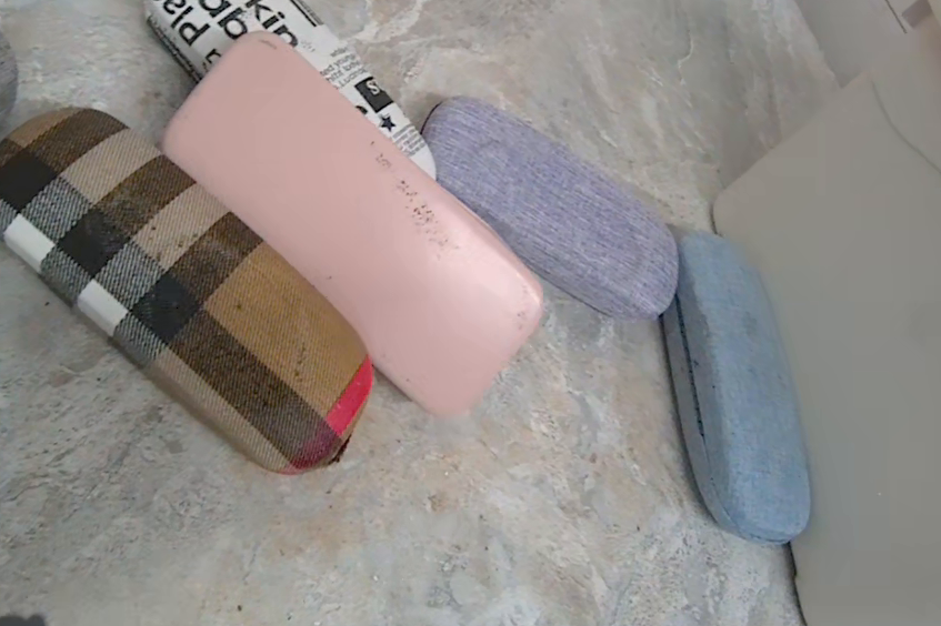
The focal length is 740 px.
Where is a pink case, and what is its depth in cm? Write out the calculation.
Pixel: (268, 137)
Endpoints: (204, 81), (504, 364)
Span in pixels = √((504 - 204)² + (364 - 81)²) = 412 px
Actual span ≈ 15.9 cm
Distance from the camera = focal length × actual span / span in pixels = 740 × 15.9 / 412 = 28.6 cm
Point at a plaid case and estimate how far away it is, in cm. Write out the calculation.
Pixel: (98, 210)
Endpoints: (11, 133), (348, 435)
Span in pixels = √((348 - 11)² + (435 - 133)²) = 453 px
Actual span ≈ 15.7 cm
Distance from the camera = focal length × actual span / span in pixels = 740 × 15.7 / 453 = 25.6 cm
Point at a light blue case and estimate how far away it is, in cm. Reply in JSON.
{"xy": [734, 395], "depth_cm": 37.1}
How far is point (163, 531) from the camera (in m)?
0.25
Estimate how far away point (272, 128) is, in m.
0.30
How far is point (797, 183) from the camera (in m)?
0.43
